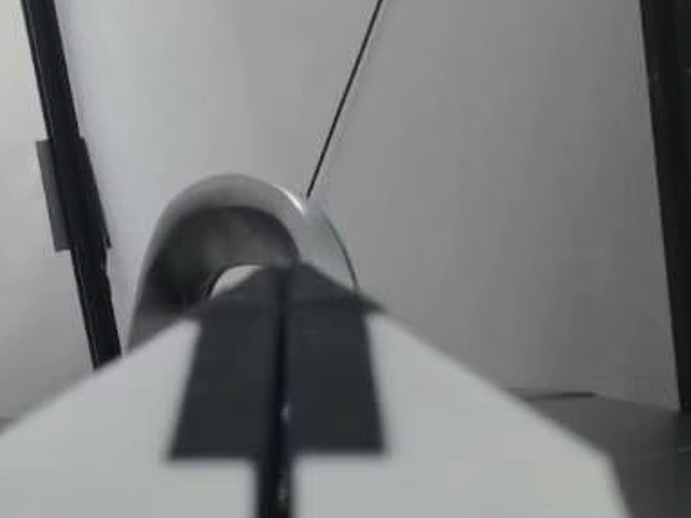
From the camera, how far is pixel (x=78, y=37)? 75.7 cm
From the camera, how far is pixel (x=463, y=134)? 47.8 cm
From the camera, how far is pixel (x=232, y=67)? 61.4 cm
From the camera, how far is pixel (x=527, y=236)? 45.8 cm
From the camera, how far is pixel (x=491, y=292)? 48.2 cm
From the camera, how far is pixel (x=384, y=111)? 51.7 cm
